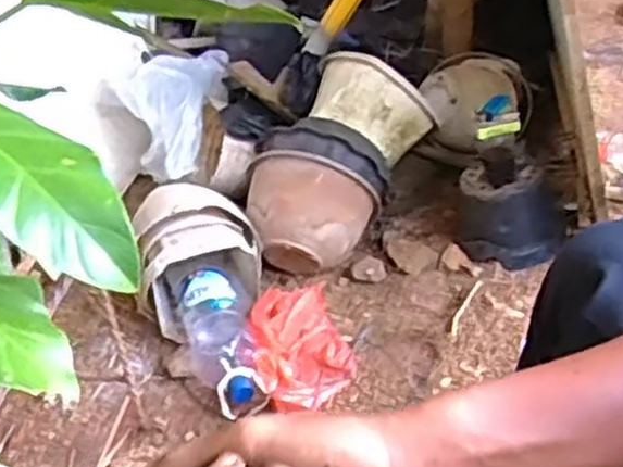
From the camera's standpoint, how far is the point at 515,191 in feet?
4.084

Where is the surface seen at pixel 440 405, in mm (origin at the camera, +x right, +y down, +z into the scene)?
(55, 74, 357)

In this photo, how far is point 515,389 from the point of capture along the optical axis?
365mm

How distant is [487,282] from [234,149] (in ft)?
1.614

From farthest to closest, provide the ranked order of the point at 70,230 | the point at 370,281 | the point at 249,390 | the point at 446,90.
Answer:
the point at 446,90, the point at 370,281, the point at 249,390, the point at 70,230

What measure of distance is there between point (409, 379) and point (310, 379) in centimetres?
13.4

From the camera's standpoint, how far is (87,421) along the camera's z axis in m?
1.175

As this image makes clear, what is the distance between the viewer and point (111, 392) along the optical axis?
1.208 meters

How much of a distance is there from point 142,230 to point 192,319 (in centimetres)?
14.6

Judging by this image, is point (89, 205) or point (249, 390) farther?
point (249, 390)

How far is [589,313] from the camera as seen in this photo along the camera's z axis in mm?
445

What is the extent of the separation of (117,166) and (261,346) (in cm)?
59.8

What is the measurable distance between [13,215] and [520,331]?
0.821 metres

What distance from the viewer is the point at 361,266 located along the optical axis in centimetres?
131.9

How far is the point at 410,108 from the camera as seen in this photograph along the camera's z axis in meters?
1.364

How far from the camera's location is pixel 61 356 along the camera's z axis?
536 mm

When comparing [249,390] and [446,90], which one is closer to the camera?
[249,390]

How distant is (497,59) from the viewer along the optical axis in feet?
5.180

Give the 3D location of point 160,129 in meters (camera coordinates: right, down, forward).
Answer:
(-0.255, -0.176, 1.470)

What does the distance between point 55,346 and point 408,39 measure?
1.312 m

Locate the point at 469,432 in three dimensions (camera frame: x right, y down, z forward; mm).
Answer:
(67, 85, 356)

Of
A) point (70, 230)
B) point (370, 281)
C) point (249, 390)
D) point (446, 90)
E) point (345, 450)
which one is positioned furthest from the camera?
point (446, 90)

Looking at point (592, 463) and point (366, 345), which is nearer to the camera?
point (592, 463)
